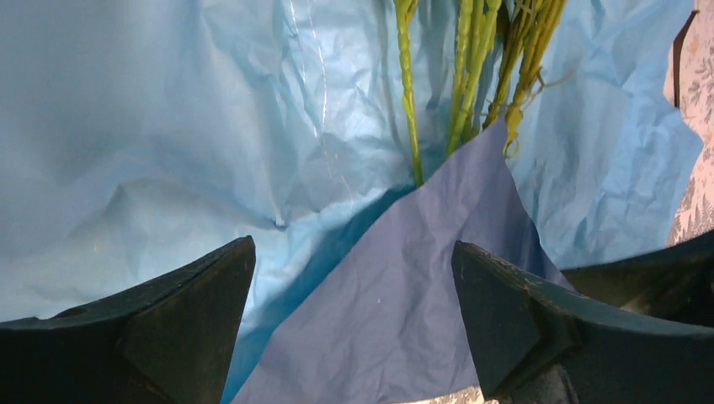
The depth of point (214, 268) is 10.9 cm.
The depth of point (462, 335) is 26.4 cm.
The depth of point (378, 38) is 19.9 cm.
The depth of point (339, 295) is 20.4 cm.
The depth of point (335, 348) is 21.8 cm.
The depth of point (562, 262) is 33.4 cm.
